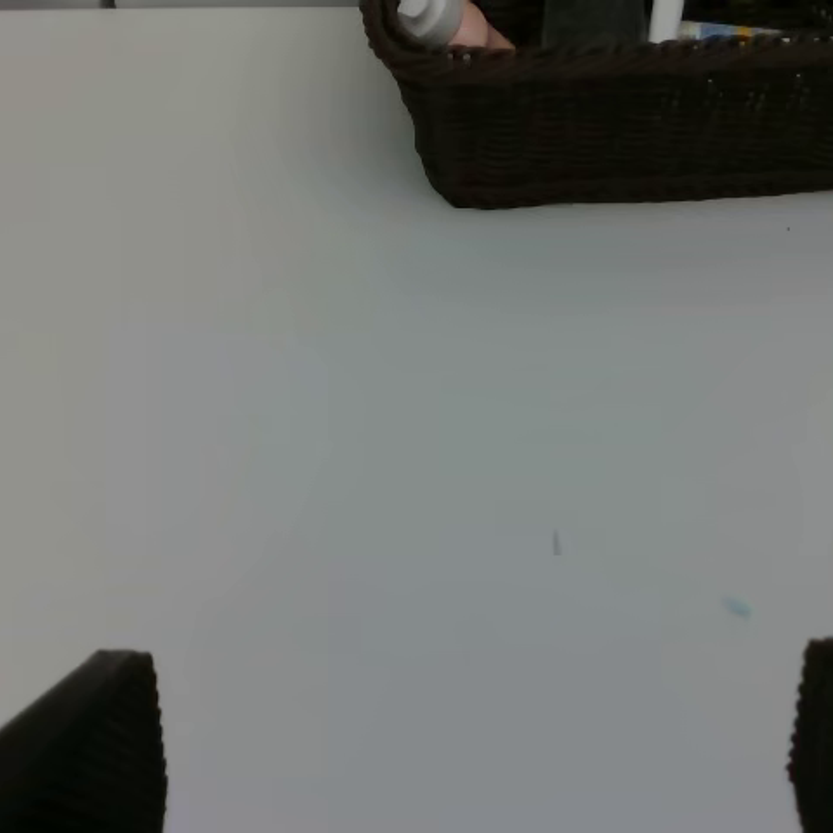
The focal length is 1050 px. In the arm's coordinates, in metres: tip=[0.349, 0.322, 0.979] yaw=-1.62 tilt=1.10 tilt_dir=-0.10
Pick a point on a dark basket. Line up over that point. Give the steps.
Dark basket: pixel (814, 108)
Where the gripper would land: below the image
Offset right in the image ~ 0.170 m
Offset up in the image ~ 0.337 m
Image right, in the arm's axes = (cos(yaw), sin(yaw)) = (cos(-1.62), sin(-1.62)) = (-0.049, -0.999)
Image up, in the arm's axes = (-sin(yaw), cos(yaw)) = (0.999, -0.049)
Move = offset right * image right + offset up * image up = 0.170 * (-0.049, -0.999) + 0.337 * (0.999, -0.049) = (0.328, -0.186) m
Goal = tip + move = (0.349, 0.322) + (0.328, -0.186) = (0.677, 0.136) m
Distance to move = sqrt(0.328**2 + (-0.186)**2) = 0.377 m
Lined up already (within 0.02 m)? 0.377 >= 0.02, so no
